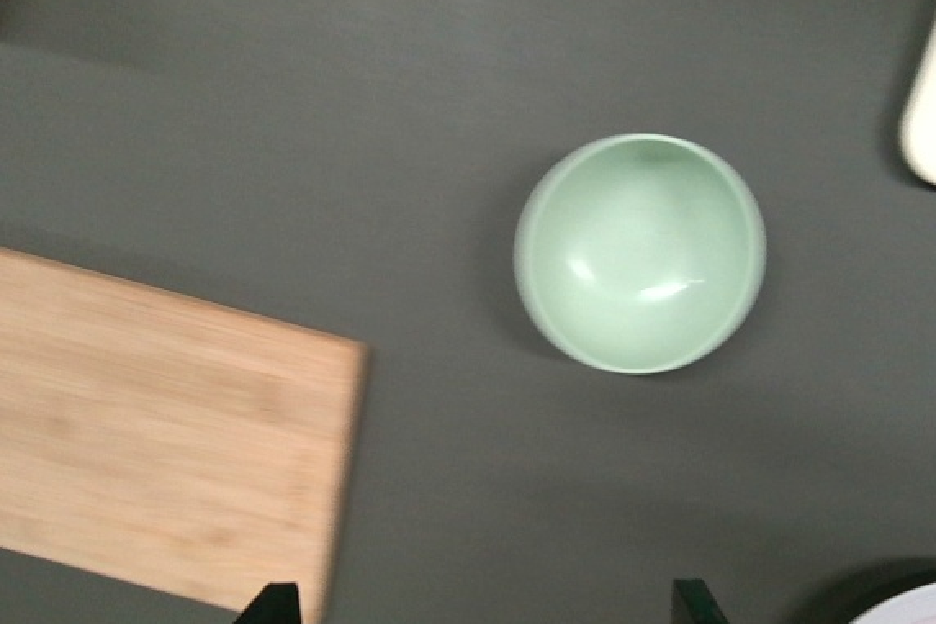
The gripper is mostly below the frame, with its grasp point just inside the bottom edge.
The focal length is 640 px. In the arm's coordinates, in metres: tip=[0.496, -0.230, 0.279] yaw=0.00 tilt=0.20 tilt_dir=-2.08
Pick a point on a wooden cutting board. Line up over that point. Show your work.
Wooden cutting board: pixel (175, 428)
Spot straight below the gripper: (552, 366)
Error right in the image: about -0.274 m
Error up in the image: about -0.043 m
Image right, in the arm's axes = (cos(yaw), sin(yaw)) = (cos(0.00), sin(0.00)) = (1.000, 0.000)
Image up, in the arm's axes = (-sin(yaw), cos(yaw)) = (0.000, 1.000)
Move = error right * image right + error up * image up = -0.274 * (1.000, 0.000) + (-0.043) * (0.000, 1.000) = (-0.274, -0.043) m
Target = tip + move = (0.496, -0.230) + (-0.274, -0.043) = (0.222, -0.273) m
Distance to move = sqrt((-0.274)^2 + (-0.043)^2) = 0.277 m
Lined up to begin with (within 0.02 m)? 0.277 >= 0.02, so no
